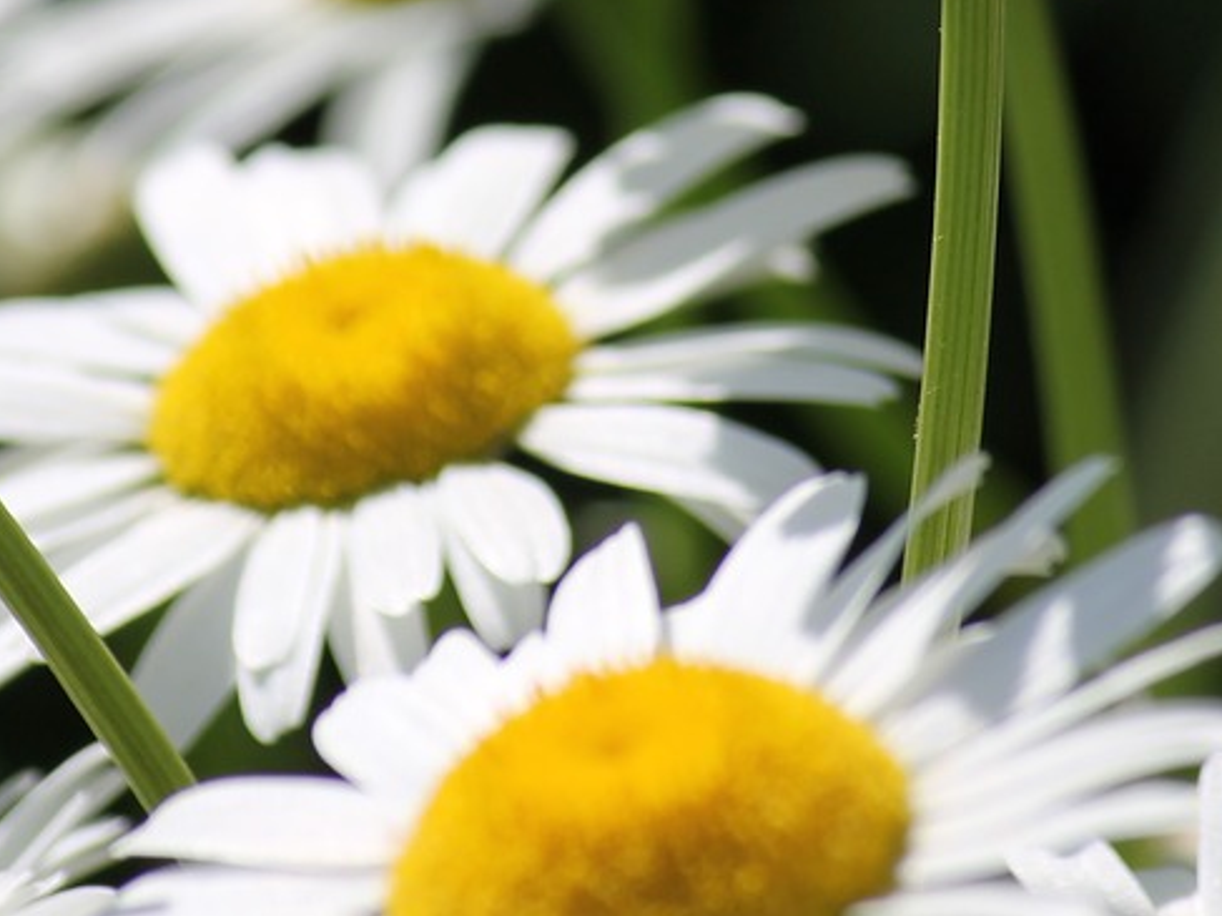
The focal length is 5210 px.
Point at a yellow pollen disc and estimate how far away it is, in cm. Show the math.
Location: (653, 821)
Edge pixels: (397, 859), (904, 784)
Span in pixels = sqrt((904 - 397)^2 + (859 - 784)^2) = 513 px
True span ≈ 2.0 cm
Depth = focal length * true span / span in pixels = 5210 * 2.0 / 513 = 20.3 cm
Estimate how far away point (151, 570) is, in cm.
24.8
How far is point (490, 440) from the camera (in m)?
0.253
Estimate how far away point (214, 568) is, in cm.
24.9
